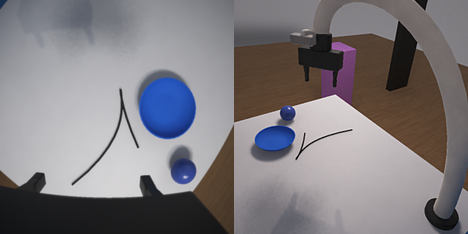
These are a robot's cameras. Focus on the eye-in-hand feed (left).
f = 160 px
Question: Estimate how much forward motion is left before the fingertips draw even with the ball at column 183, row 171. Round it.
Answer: 18 cm

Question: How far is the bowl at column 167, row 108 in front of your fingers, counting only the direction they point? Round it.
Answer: 25 cm

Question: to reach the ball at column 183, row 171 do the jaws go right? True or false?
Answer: true

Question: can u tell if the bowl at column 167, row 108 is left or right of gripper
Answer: right

